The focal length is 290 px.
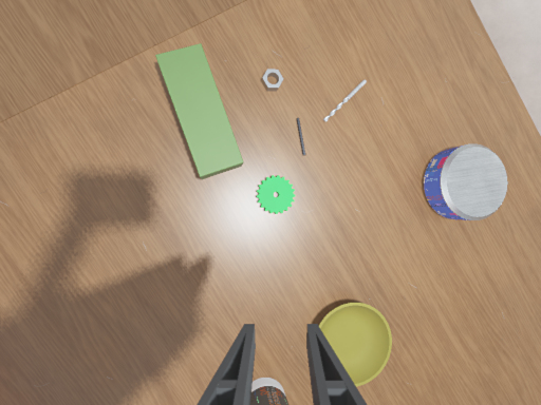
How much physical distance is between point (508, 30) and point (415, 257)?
0.45m

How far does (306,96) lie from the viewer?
32.3 cm

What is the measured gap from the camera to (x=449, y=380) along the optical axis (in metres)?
0.35

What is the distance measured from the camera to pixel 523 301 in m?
0.37

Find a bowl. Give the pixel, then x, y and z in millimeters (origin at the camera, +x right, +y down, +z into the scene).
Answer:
(358,340), at (98, 153, 326)

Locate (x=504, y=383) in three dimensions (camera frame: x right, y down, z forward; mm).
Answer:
(290, 224, 363)

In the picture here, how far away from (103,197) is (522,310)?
19.98 inches

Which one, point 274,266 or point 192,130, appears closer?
point 192,130

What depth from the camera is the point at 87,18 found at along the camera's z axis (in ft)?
3.67

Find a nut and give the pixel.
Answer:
(276,76)

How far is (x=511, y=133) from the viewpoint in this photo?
0.37m

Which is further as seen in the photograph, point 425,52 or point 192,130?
point 425,52

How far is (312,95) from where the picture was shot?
32.4 centimetres

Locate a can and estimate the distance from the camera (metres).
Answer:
[465, 182], 0.317 metres

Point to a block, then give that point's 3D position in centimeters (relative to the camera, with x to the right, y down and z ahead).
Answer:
(200,110), at (-6.6, -8.6, 27.4)

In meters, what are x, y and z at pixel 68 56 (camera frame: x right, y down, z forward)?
(-0.762, -0.551, 1.105)

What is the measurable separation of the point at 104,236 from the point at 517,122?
1.642 ft

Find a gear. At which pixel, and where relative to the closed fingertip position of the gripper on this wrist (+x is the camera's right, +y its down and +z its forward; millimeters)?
[268,194], offset (-5, -51, 213)

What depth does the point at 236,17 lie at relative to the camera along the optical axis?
31.1cm

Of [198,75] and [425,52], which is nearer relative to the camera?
[198,75]

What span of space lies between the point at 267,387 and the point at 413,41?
0.42 meters

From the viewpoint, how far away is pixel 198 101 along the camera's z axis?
0.27 m
